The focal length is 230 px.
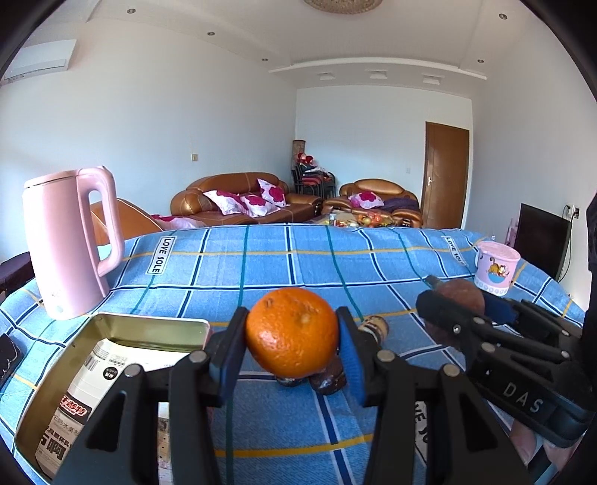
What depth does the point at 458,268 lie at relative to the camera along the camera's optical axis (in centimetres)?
39.8

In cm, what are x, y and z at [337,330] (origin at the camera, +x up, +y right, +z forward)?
(-3.6, 2.2, 10.2)

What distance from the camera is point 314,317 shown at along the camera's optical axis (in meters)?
0.099

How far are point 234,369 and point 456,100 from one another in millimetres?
4991

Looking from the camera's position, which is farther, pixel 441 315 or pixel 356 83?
pixel 356 83

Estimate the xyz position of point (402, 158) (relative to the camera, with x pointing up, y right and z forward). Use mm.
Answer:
(1768, 2031, 3559)

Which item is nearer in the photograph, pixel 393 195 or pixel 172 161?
pixel 172 161

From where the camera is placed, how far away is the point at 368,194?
3368mm

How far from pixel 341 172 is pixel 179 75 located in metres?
3.300

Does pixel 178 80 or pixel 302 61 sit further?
pixel 302 61

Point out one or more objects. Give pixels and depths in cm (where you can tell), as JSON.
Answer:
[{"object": "pink cartoon cup", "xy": [496, 267]}, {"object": "open metal tin", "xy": [149, 323], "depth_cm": 19.1}, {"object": "round brown fruit", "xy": [463, 293], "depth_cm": 11.3}, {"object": "pink kettle", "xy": [71, 243]}, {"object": "blue checked tablecloth", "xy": [299, 257], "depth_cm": 39.0}]

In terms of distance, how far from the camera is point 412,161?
3.505m

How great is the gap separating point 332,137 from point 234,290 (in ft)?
14.606

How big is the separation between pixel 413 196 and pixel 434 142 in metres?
1.210

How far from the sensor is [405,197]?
10.853 ft

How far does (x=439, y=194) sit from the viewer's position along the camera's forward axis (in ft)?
11.406

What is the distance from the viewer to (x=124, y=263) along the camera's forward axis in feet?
1.148

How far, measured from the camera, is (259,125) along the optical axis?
3327 millimetres
